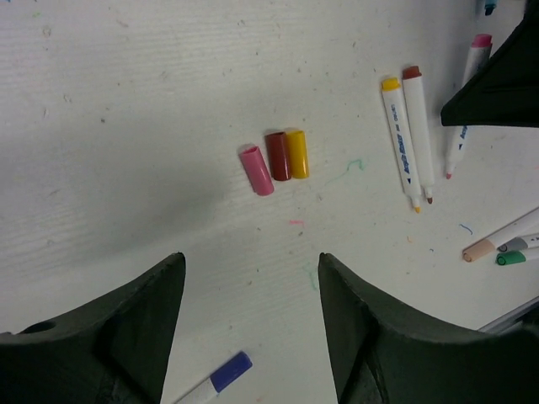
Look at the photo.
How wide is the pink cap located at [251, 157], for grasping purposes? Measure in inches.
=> 0.5 inches
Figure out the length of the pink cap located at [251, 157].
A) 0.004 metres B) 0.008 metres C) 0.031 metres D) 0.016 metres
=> C)
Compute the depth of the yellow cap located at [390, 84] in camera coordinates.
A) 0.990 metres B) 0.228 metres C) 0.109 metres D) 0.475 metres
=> B)
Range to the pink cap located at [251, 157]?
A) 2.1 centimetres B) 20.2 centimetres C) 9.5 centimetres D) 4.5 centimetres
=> B)
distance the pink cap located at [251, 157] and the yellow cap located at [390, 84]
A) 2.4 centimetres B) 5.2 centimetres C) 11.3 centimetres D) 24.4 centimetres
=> C)
